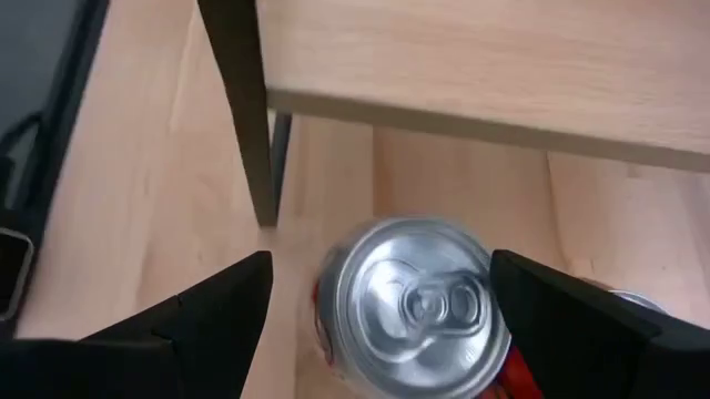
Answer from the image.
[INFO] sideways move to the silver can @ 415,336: right 0.9cm
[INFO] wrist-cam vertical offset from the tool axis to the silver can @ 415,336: down 2.0cm
